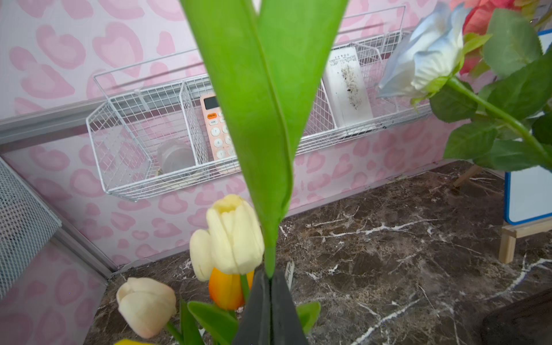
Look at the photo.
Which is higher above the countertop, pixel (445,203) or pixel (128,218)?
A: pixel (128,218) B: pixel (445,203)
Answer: A
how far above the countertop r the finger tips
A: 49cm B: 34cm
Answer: B
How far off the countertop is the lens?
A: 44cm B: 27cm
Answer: A
